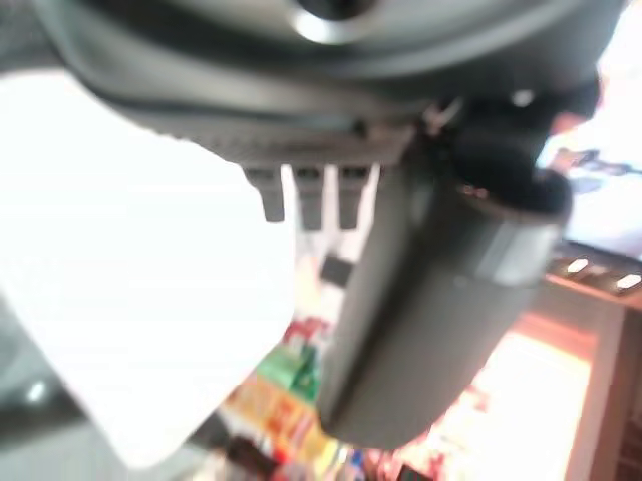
| viewer distance to pixel x=251, y=131 (m) | 0.060 |
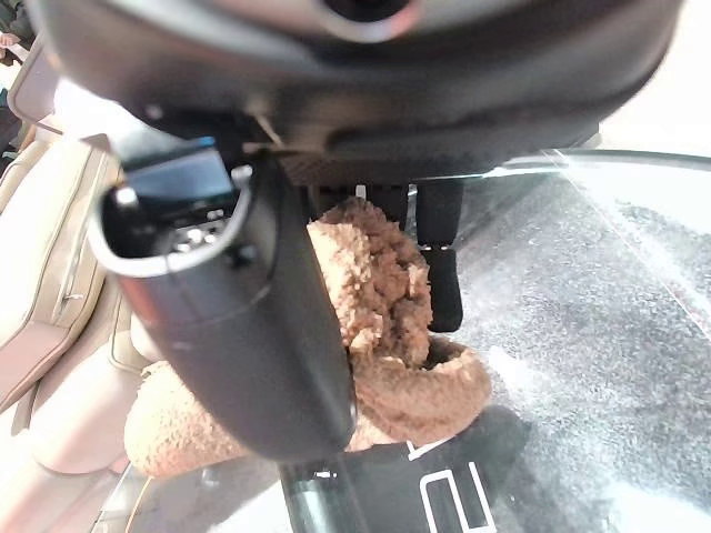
| viewer distance to pixel x=157, y=96 (m) | 0.045 |
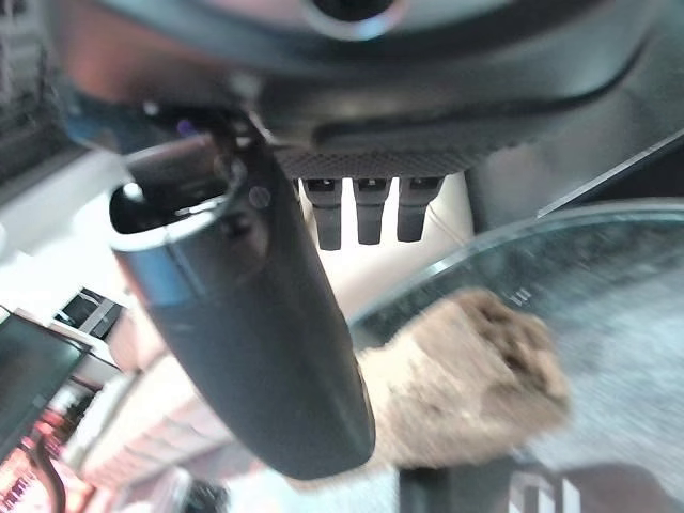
| viewer distance to pixel x=327, y=291 (m) | 0.068 |
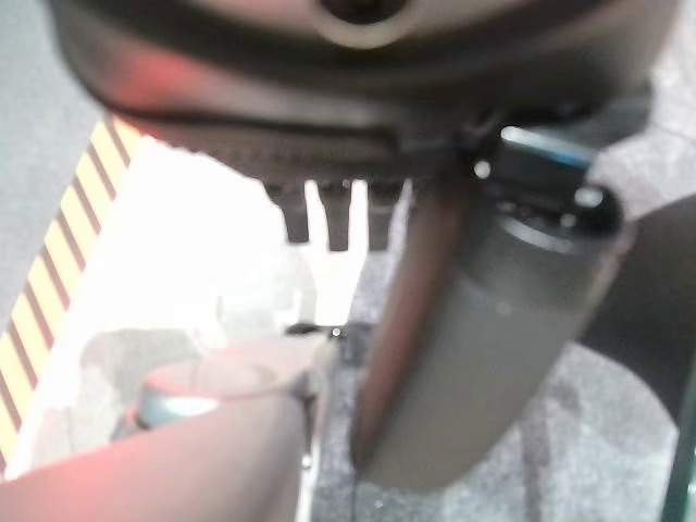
| viewer distance to pixel x=445, y=140 (m) | 0.073 |
